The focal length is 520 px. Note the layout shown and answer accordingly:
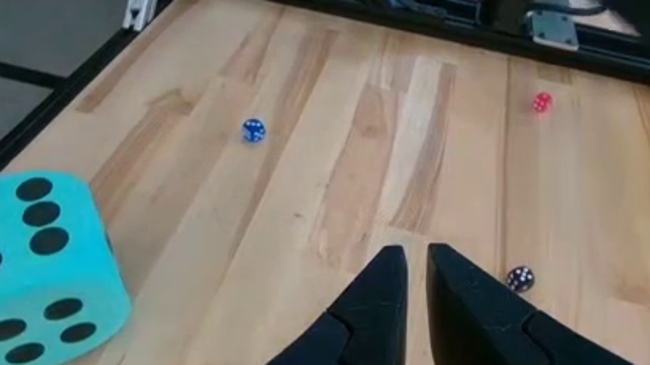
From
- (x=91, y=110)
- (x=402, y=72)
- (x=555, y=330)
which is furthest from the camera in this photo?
(x=402, y=72)

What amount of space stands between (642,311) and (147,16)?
52.1cm

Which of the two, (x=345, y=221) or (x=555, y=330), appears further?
(x=345, y=221)

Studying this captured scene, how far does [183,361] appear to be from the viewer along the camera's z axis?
1.013 ft

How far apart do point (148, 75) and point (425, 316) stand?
33.1cm

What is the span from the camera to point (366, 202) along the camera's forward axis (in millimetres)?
400

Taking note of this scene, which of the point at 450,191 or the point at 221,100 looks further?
the point at 221,100

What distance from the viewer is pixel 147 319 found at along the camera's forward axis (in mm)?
326

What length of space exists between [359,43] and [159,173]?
260mm

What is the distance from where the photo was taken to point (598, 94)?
1.704 ft

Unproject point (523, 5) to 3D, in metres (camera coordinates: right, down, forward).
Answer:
(0.210, -0.187, 0.526)

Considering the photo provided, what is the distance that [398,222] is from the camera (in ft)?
1.27

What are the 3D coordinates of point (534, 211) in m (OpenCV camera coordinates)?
(0.170, 0.024, 0.403)

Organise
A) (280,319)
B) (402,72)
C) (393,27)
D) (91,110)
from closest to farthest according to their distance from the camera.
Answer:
(280,319)
(91,110)
(402,72)
(393,27)

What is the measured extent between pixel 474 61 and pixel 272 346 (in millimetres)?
377

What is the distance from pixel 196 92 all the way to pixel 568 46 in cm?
38.7

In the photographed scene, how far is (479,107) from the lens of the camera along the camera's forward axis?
49.1 cm

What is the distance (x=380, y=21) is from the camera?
573 millimetres

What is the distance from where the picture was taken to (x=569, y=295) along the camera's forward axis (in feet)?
1.15

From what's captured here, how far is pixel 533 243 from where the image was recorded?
0.38 metres

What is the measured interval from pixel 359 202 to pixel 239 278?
10.9cm

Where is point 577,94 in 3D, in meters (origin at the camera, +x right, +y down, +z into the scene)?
(0.265, -0.093, 0.517)

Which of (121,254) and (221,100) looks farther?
(221,100)
